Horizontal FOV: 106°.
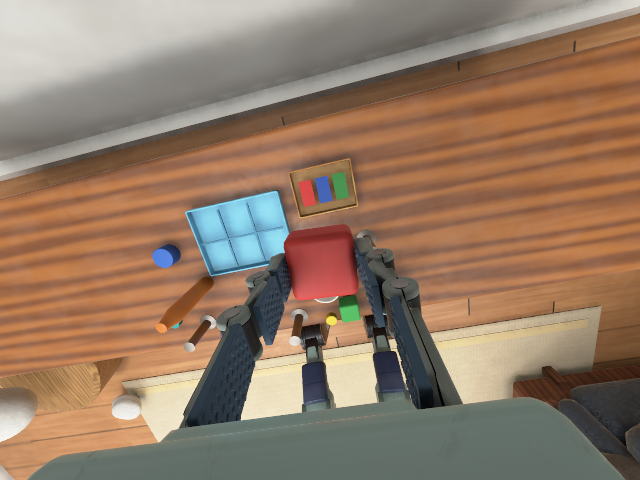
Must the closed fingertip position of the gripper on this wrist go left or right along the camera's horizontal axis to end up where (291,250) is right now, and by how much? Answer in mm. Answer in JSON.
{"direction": "left", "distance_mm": 21}

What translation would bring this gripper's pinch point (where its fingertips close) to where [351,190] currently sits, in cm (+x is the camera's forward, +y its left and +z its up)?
(34.4, -6.6, 12.8)

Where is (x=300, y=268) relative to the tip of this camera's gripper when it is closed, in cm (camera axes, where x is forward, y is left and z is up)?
(0.1, 1.5, 0.2)

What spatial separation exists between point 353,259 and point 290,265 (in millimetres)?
45

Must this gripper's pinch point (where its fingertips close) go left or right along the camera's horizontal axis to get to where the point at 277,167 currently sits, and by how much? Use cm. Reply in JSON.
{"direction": "left", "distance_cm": 9.1}

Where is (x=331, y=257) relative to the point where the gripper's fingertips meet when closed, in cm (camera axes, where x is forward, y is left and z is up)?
(-0.2, -0.7, 1.0)

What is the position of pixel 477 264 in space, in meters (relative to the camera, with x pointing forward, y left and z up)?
(0.560, -0.368, -0.057)

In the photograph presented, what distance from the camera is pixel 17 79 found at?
578 millimetres

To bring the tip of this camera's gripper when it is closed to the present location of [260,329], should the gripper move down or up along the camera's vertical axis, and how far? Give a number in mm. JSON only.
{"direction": "down", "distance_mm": 23}

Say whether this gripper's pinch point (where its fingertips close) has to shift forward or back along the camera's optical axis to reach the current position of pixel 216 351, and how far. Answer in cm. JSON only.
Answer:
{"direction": "back", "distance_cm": 7.6}

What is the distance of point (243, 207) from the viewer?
53.0 cm

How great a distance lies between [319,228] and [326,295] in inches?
1.97

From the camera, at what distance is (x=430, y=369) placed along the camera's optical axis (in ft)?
0.216

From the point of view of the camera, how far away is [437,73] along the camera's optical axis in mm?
1073

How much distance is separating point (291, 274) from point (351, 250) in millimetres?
46

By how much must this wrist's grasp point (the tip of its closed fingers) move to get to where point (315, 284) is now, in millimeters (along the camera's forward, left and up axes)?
(5, 5, -10)

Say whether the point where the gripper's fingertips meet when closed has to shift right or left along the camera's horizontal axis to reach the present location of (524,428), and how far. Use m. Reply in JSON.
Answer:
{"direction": "right", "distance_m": 0.027}

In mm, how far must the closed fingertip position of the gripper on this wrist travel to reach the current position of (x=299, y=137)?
395

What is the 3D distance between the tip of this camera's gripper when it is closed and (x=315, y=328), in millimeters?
848

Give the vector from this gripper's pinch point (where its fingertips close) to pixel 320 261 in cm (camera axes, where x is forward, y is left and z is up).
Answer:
(-0.1, 0.1, 0.7)
